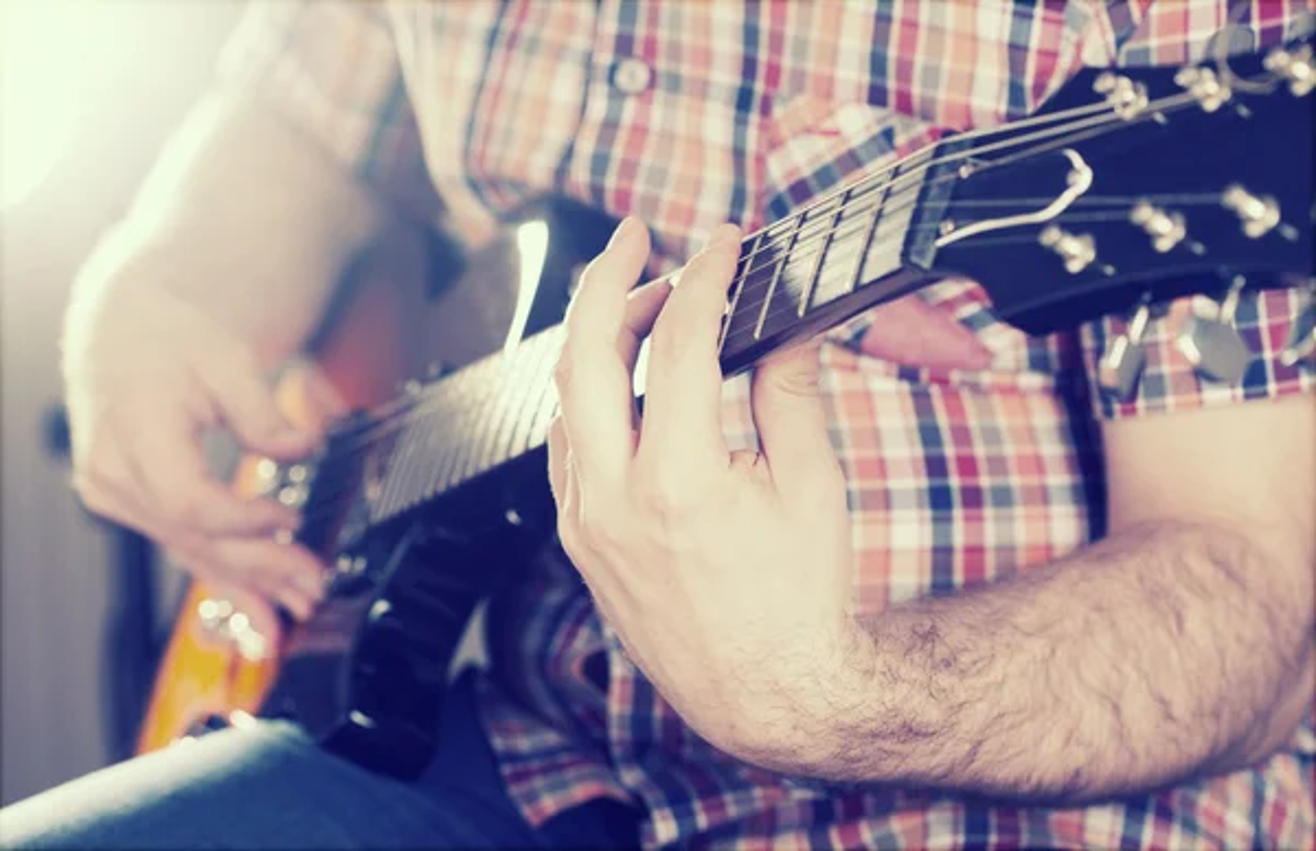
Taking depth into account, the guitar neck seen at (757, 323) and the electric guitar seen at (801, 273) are 3.7 centimeters apart.
